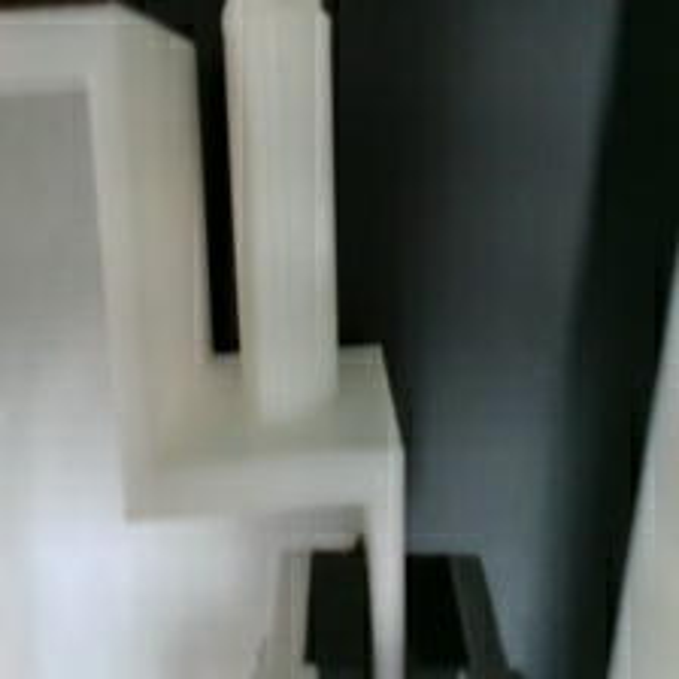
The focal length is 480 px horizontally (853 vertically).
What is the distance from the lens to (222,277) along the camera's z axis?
0.084 m

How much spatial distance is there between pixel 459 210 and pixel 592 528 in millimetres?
49

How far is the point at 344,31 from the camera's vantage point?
0.288ft

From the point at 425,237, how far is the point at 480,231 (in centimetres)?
1.1

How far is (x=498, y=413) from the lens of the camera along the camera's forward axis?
0.323 feet

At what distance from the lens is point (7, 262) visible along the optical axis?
8.3 cm

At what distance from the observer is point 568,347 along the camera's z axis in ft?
0.317

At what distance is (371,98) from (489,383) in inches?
1.57

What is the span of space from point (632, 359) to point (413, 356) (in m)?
0.044

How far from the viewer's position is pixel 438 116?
0.090 metres

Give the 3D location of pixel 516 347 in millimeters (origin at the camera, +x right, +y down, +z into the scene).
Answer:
(35, 1, 97)

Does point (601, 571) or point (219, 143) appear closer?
point (219, 143)

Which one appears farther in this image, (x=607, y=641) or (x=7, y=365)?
(x=607, y=641)

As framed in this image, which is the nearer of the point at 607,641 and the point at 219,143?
the point at 219,143

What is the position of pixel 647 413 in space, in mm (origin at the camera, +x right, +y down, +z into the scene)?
(62, 9, 99)

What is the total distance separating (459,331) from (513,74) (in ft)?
0.095

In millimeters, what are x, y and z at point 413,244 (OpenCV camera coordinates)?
(14, -10, 93)

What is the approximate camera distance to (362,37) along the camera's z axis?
0.088 metres

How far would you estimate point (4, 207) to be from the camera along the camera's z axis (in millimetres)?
81

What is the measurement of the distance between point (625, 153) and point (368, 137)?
4.9 centimetres

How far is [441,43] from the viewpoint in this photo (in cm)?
8.8
